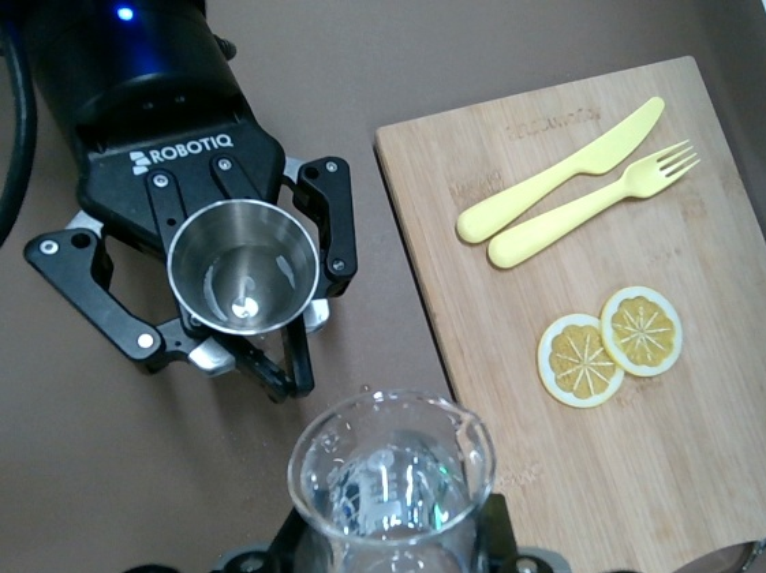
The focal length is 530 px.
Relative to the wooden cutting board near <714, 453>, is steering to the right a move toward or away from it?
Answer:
toward
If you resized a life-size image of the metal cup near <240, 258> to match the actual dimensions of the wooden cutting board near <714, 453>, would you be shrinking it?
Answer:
no
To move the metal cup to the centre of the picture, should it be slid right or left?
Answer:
right
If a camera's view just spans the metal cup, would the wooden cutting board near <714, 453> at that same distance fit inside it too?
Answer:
no
